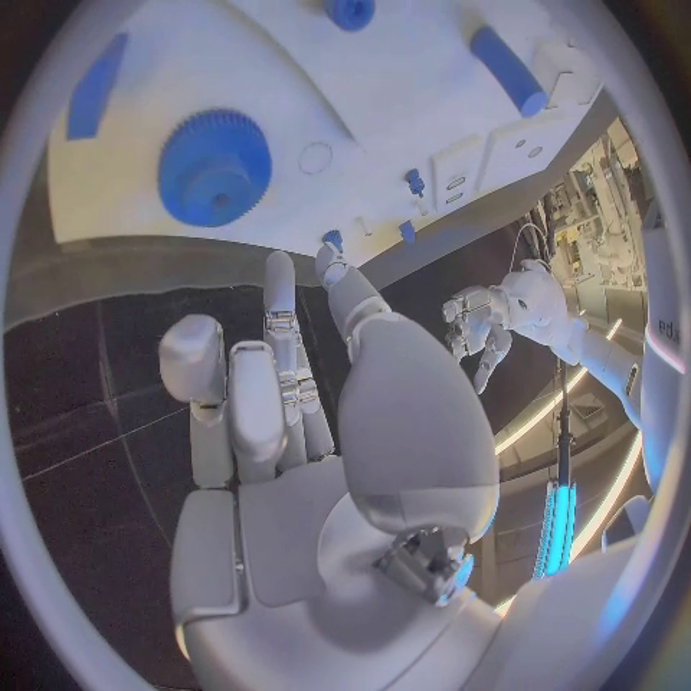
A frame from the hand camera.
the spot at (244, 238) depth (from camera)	5.7 in
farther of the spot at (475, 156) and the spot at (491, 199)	the spot at (491, 199)
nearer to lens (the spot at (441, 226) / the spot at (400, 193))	the spot at (400, 193)
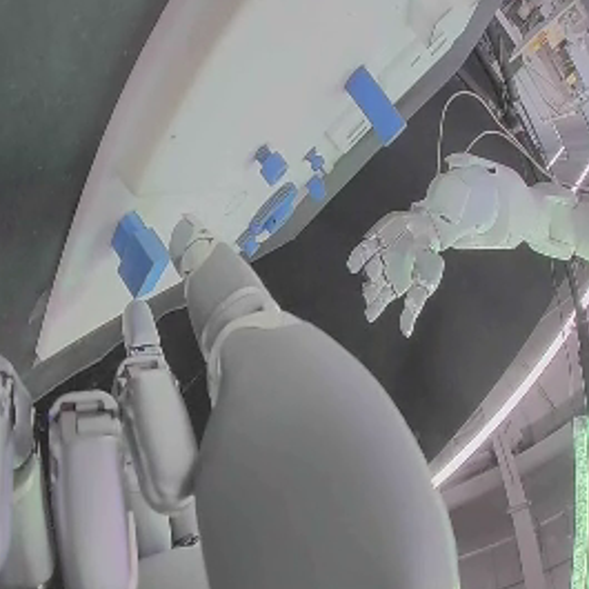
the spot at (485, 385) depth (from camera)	52.1 in
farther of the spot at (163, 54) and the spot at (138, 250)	the spot at (138, 250)
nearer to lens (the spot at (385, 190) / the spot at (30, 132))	the spot at (30, 132)
